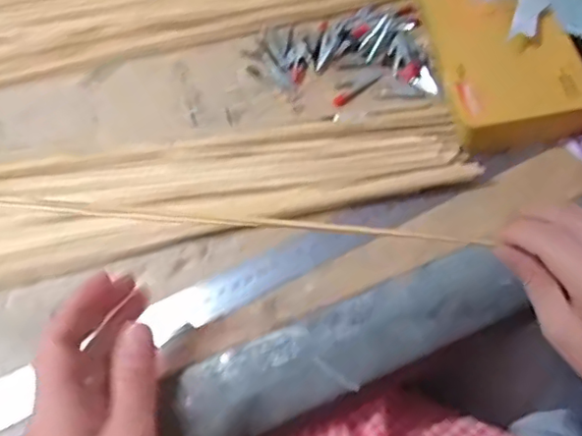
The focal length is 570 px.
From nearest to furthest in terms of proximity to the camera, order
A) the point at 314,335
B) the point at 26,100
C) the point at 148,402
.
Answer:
1. the point at 148,402
2. the point at 314,335
3. the point at 26,100

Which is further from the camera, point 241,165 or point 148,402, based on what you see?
point 241,165

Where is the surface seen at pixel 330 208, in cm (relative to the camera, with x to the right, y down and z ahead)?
(3.0, -0.8, 41.9)

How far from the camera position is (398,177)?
40.8 cm

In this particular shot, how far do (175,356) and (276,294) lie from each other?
0.073 metres

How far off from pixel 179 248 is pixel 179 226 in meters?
0.016

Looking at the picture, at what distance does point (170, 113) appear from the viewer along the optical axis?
0.499 metres

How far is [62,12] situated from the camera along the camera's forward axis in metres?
0.545

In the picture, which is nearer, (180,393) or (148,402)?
(148,402)

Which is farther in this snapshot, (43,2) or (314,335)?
(43,2)

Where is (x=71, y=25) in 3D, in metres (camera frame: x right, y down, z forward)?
(-0.190, -0.174, 0.540)

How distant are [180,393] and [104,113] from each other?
24.7cm

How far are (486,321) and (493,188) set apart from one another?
10.0 cm

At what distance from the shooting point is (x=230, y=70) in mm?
501

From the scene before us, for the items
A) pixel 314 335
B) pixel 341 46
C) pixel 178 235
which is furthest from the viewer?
pixel 341 46

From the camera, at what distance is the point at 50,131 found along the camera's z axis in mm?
511

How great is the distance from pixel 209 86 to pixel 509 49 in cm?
25.1

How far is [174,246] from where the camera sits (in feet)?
1.427

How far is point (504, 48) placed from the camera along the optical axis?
0.403 meters

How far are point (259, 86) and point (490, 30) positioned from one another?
197 mm

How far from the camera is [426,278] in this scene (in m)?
0.389

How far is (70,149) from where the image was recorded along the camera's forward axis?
1.645 ft

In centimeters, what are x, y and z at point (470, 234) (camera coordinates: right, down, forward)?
(13.0, 1.2, 40.4)
